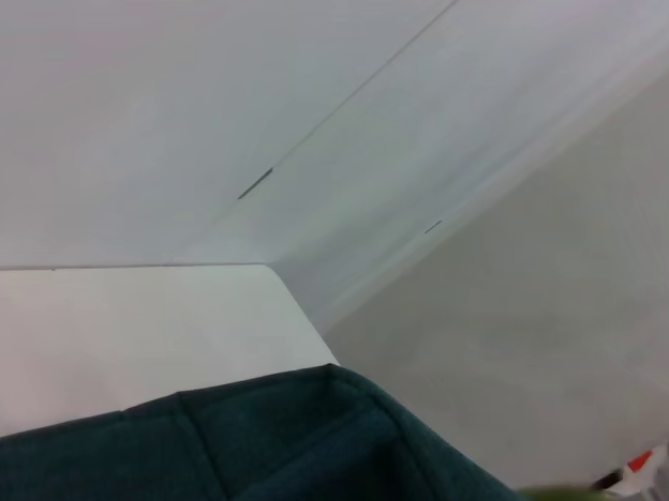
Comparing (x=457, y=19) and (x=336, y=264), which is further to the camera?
(x=336, y=264)

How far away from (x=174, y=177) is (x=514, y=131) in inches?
25.98

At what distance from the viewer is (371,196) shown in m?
0.865

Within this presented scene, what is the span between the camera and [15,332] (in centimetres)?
44.1

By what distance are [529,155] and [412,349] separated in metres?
0.602

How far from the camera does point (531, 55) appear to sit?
743mm

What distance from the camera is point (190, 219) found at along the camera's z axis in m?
0.589

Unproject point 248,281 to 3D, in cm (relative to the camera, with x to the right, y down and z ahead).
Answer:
(-10.4, 3.7, 78.1)

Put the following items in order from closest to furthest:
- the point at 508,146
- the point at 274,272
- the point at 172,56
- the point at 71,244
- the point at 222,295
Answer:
the point at 172,56 → the point at 71,244 → the point at 222,295 → the point at 274,272 → the point at 508,146

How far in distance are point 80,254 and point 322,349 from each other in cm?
37.4

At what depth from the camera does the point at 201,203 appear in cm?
57.4

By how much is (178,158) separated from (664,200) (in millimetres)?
1296

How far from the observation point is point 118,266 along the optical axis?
58.2 centimetres

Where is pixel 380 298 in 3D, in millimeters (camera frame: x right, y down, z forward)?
(117, 122, 1668)

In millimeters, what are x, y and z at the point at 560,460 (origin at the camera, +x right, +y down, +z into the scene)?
(537, 503, 1577)

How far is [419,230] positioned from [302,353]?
578 mm

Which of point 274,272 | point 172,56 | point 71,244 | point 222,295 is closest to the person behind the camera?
point 172,56

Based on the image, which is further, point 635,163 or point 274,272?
point 635,163

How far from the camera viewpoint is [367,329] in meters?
1.688

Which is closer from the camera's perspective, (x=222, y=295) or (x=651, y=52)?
(x=222, y=295)

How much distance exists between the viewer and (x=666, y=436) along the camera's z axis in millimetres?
1510

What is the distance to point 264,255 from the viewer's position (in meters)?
0.816

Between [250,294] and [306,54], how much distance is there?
14.27 inches
